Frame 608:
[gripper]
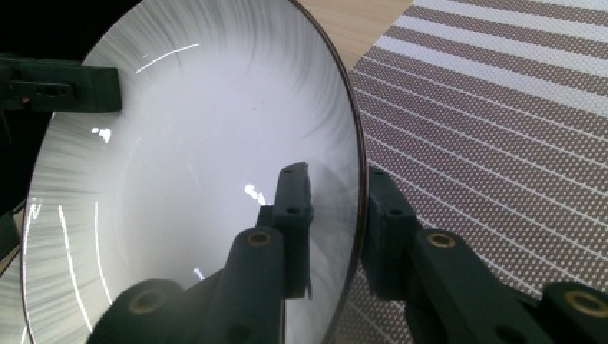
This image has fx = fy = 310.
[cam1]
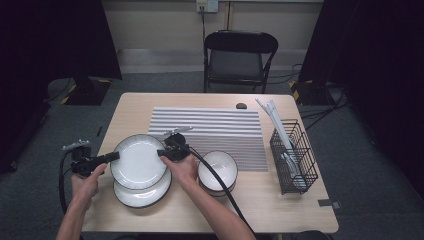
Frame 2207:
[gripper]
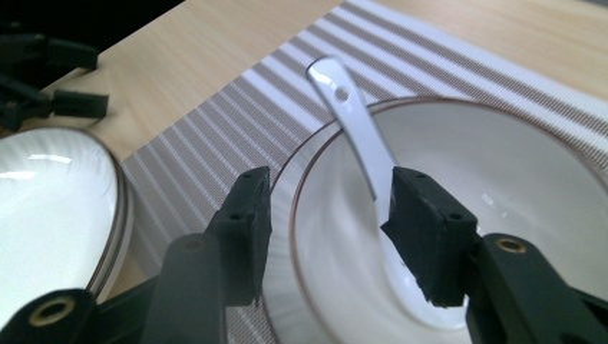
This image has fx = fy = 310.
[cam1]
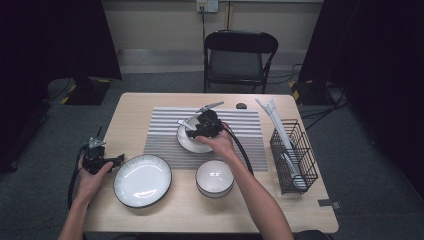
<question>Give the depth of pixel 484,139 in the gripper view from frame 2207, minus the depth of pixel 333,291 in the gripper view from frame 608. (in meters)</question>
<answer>0.053 metres</answer>
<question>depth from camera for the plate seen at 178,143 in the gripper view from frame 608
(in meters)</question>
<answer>0.165 metres</answer>
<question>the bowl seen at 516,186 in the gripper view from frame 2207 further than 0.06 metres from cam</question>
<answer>yep</answer>
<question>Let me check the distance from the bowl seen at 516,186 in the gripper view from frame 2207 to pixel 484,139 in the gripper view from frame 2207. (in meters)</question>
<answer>0.025 metres</answer>
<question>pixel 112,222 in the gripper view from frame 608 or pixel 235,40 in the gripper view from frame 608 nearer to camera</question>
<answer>pixel 235,40 in the gripper view from frame 608</answer>
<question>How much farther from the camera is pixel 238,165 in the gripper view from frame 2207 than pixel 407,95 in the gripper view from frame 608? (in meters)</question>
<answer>0.047 metres</answer>
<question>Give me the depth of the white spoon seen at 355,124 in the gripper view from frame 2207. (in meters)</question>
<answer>0.137 metres</answer>
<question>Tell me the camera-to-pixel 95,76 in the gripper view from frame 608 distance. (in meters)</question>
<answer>0.157 metres</answer>
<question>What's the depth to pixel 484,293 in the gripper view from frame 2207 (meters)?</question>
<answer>0.066 metres</answer>
